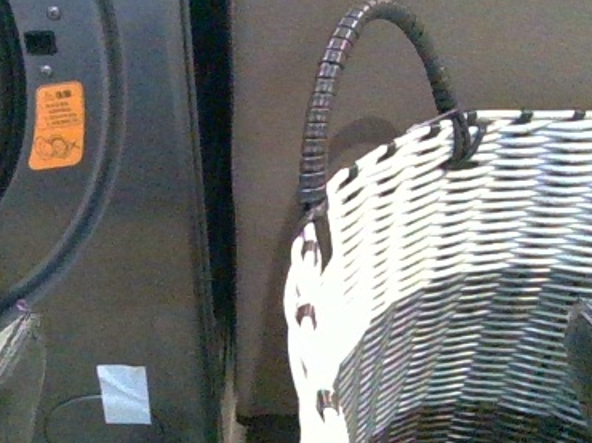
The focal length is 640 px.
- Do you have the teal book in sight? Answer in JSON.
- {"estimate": false}
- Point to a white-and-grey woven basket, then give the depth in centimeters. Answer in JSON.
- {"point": [524, 267], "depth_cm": 45.1}
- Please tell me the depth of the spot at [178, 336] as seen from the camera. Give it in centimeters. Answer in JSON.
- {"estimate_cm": 50.4}
